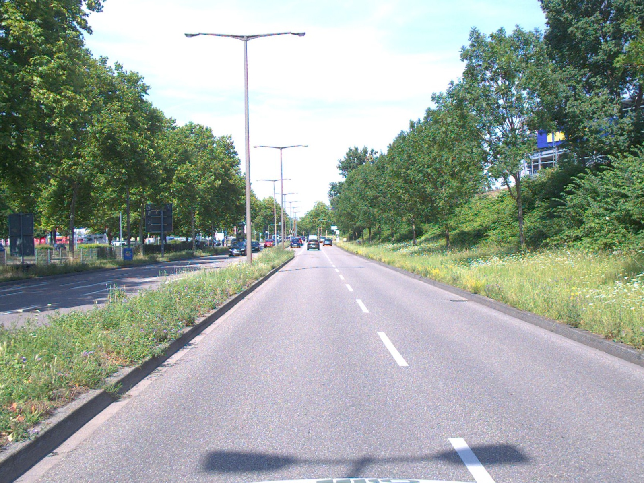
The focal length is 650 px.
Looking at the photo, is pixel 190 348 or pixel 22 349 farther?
pixel 190 348

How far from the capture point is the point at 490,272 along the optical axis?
18.9m

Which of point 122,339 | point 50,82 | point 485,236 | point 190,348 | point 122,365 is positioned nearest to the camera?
point 122,365

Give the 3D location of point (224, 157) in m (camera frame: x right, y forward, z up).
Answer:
(-11.75, 78.88, 9.70)

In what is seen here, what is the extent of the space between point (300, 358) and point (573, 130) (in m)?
24.1

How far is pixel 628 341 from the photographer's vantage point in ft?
29.1

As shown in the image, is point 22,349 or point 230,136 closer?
point 22,349

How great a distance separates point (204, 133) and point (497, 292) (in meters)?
68.5

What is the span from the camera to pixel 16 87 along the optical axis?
25.2 meters

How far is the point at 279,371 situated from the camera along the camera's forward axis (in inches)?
297

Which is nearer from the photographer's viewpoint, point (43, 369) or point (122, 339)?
point (43, 369)

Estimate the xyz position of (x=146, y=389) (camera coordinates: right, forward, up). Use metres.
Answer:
(-1.80, 6.69, -1.44)

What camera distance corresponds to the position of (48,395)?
5.42 m

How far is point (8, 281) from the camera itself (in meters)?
27.5

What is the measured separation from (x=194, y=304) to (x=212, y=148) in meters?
67.7

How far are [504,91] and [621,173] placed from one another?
17.0ft

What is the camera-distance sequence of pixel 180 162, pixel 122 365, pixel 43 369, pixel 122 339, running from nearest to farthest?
pixel 43 369 < pixel 122 365 < pixel 122 339 < pixel 180 162

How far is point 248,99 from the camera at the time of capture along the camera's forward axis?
94.1 ft

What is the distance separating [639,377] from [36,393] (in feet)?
20.5

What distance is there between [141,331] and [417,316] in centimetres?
653

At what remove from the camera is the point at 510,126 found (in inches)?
1043

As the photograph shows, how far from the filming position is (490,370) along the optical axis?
25.1 ft

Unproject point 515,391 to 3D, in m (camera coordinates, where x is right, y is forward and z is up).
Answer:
(1.97, 6.61, -1.46)
